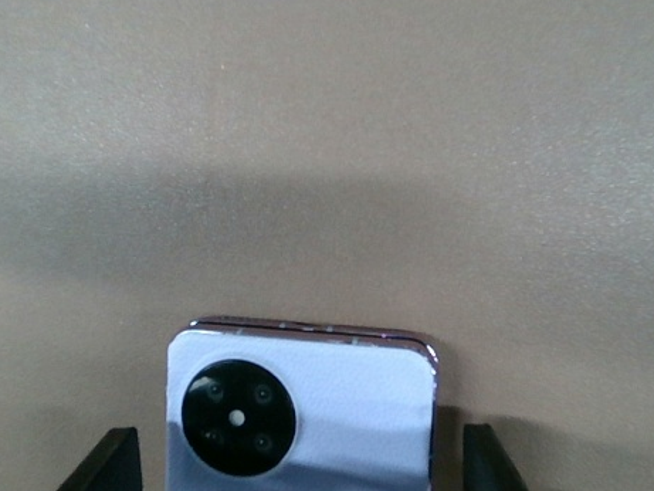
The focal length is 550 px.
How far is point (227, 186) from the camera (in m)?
0.159
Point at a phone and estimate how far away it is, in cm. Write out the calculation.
Location: (301, 422)
Edge pixels: (167, 445), (430, 449)
Size in pixels = sqrt((430 - 167)^2 + (449 - 445)^2) = 263 px
Actual size ≈ 6.9 cm
Depth = focal length * actual size / size in pixels = 550 * 6.9 / 263 = 14.4 cm
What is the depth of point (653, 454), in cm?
14.5
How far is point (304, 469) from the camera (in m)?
0.142
